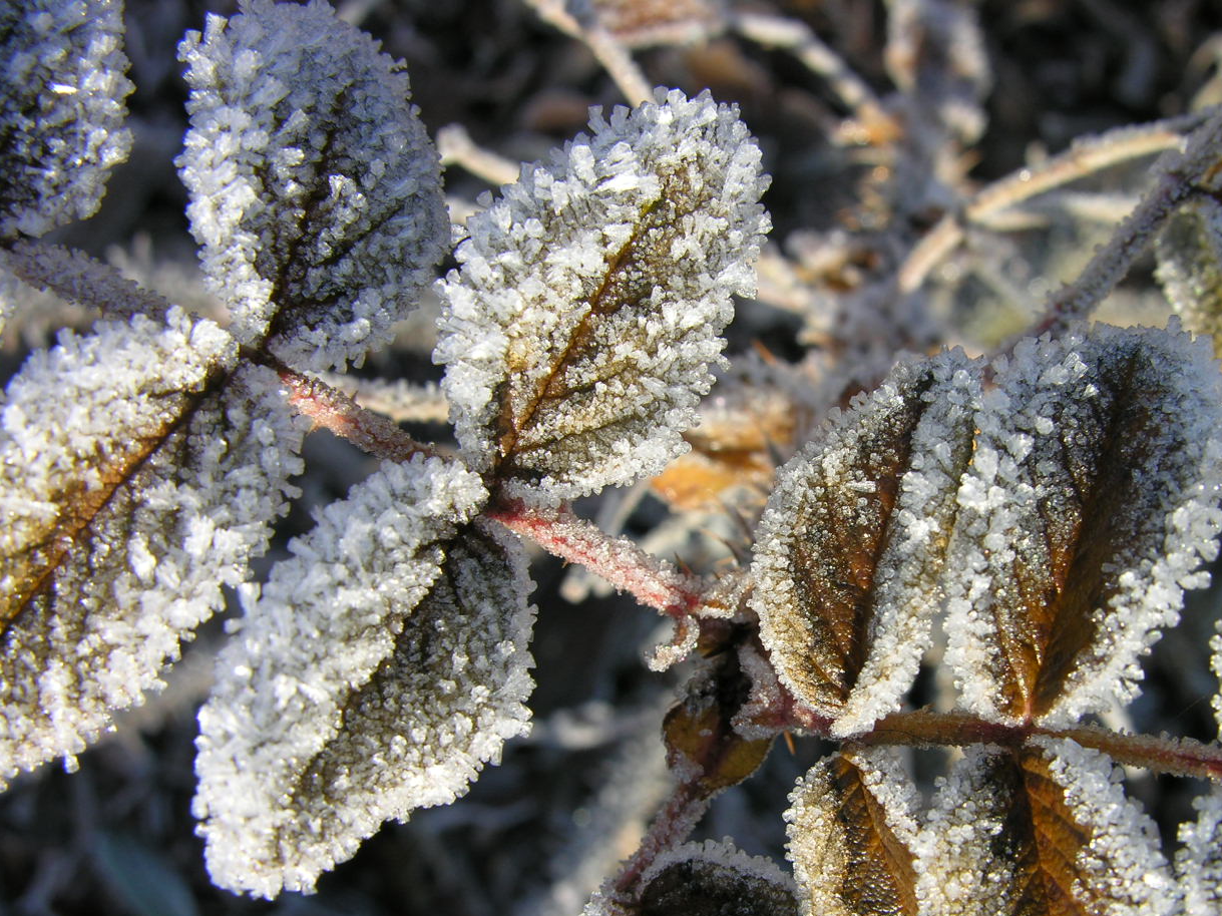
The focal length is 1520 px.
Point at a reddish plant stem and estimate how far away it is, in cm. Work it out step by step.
Location: (603, 555)
Edge pixels: (495, 505), (704, 605)
Apparent size = √((704 - 495)² + (605 - 505)²) = 232 px
True size ≈ 1.2 cm
Distance = focal length × true size / apparent size = 1520 × 1.2 / 232 = 7.9 cm
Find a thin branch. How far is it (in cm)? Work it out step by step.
Location: (1037, 184)
Edge pixels: (898, 272), (1193, 117)
Apparent size = √((1193 - 898)² + (272 - 117)²) = 333 px
True size ≈ 2.3 cm
Distance = focal length × true size / apparent size = 1520 × 2.3 / 333 = 10.5 cm
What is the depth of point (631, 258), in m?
0.071
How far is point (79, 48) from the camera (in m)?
0.072
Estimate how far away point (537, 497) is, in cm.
7.3
